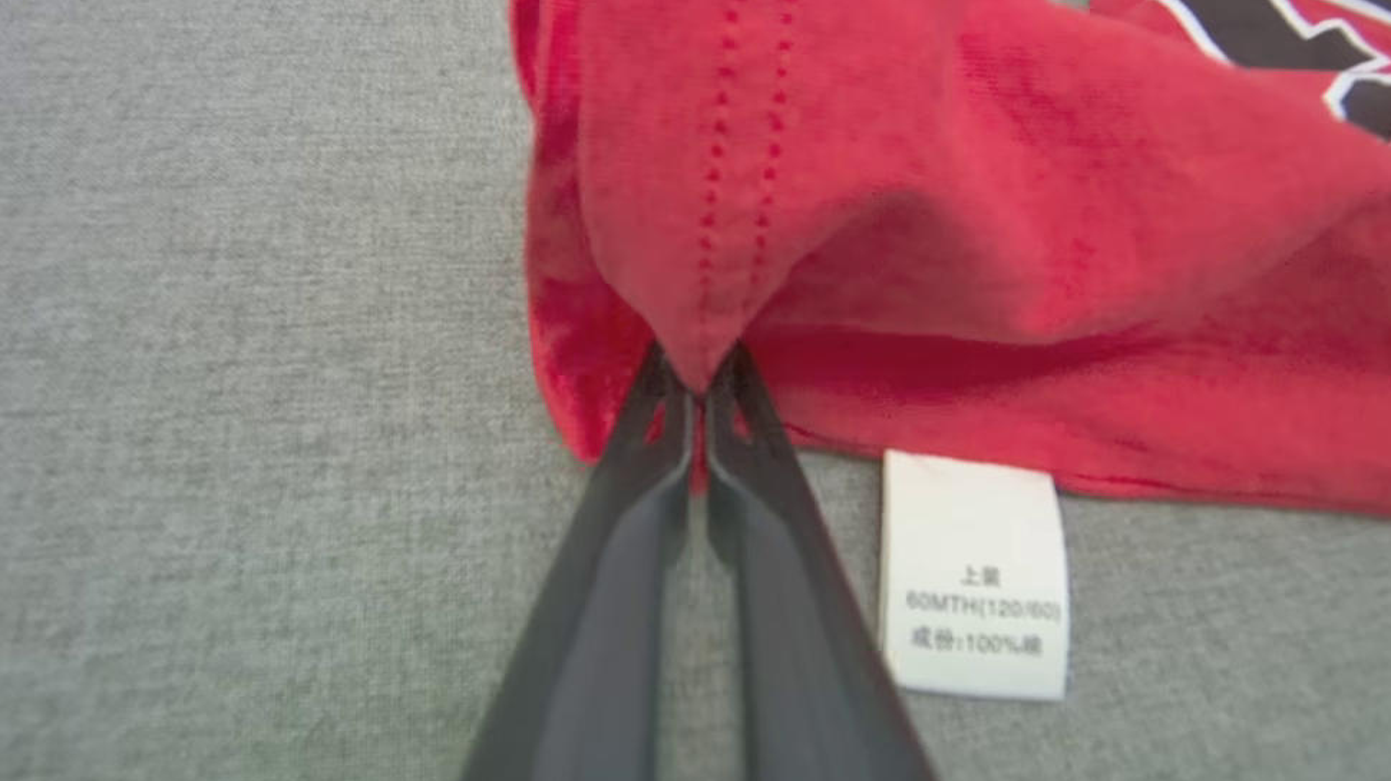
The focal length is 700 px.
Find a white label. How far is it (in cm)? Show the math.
Pixel: (972, 539)
Endpoints: (972, 695), (978, 463)
Size in the image = √((978 - 972)² + (695 - 463)²) = 232 px
Physical size ≈ 3.3 cm
Distance from the camera = focal length × physical size / size in the image = 700 × 3.3 / 232 = 10.0 cm
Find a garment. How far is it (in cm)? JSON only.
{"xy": [1152, 245], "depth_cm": 8.7}
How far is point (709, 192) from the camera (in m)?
0.07
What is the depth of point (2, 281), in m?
0.11
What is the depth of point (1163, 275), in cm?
8.8
